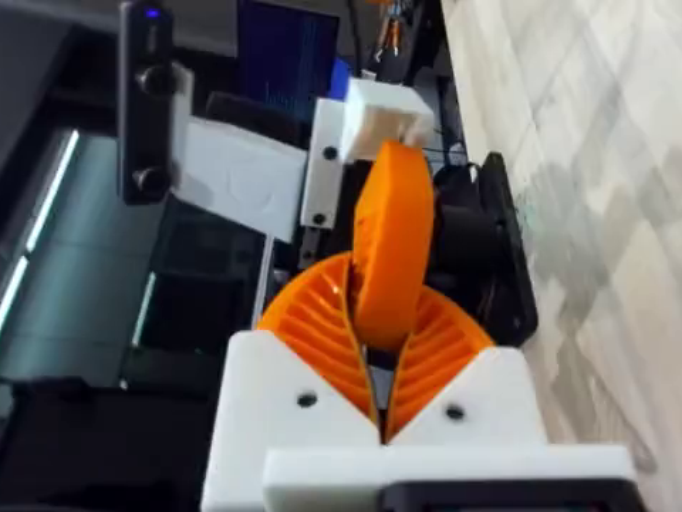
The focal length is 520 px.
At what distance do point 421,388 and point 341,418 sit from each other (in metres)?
0.03

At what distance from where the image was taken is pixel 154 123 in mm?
326

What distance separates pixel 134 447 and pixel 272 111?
1.16 meters

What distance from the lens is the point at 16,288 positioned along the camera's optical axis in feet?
12.09

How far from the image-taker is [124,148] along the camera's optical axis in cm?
32.9

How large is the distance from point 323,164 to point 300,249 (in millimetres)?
61

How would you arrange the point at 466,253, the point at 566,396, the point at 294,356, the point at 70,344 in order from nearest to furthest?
the point at 294,356, the point at 566,396, the point at 466,253, the point at 70,344

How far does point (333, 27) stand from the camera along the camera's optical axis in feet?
6.01

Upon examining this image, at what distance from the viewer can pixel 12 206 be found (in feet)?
8.39

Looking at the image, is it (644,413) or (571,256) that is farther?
(571,256)

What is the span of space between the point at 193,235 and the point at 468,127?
3292 mm

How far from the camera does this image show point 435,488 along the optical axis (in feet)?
0.36

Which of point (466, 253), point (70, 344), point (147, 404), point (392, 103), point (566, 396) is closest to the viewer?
point (392, 103)

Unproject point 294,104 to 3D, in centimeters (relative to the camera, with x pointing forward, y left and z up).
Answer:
(212.6, 18.5, 61.7)

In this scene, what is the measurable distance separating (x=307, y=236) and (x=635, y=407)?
213mm

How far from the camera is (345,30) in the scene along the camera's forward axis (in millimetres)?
1966

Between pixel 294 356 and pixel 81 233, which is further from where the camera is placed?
pixel 81 233

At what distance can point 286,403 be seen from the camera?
15.0cm

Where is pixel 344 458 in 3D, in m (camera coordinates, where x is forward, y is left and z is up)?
(0.116, -0.001, -0.045)

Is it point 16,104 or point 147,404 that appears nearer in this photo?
point 147,404

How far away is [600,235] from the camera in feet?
1.09

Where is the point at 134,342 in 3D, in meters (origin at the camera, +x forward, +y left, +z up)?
(3.759, 1.433, -0.599)

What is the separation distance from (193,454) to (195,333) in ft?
8.45
